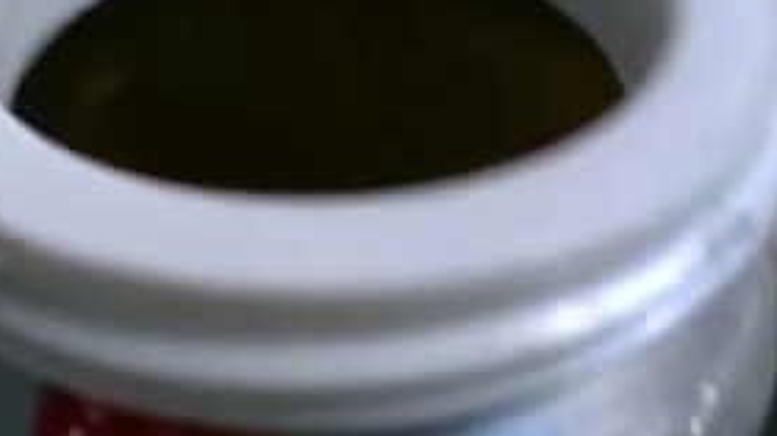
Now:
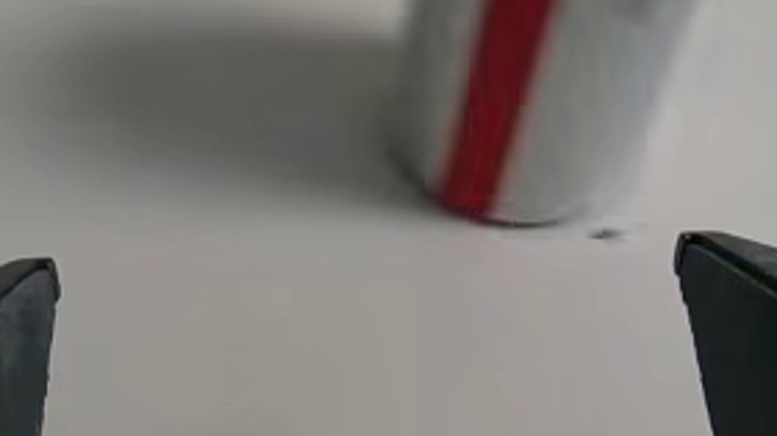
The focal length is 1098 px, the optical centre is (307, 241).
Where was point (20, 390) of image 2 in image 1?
on the gripper
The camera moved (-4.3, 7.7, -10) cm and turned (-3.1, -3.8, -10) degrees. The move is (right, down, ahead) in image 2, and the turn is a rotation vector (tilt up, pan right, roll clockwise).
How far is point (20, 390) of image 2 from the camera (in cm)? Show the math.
Same point in image 1: it moves with the camera, so can't triangulate
Depth ~ 11.1 cm
